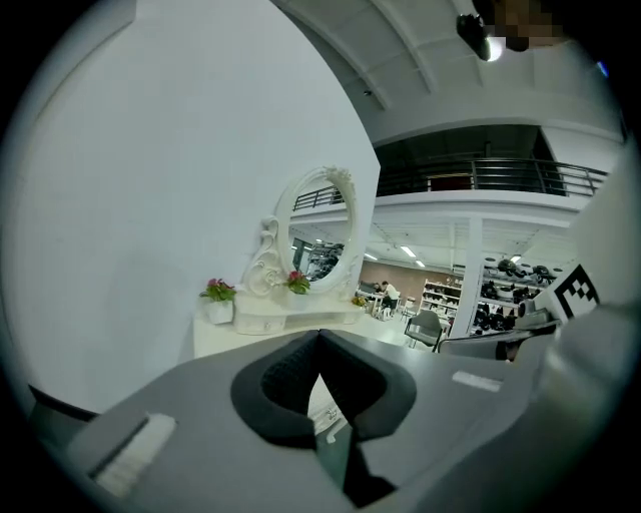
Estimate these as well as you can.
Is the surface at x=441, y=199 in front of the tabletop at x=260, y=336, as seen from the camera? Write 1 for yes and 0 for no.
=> 0
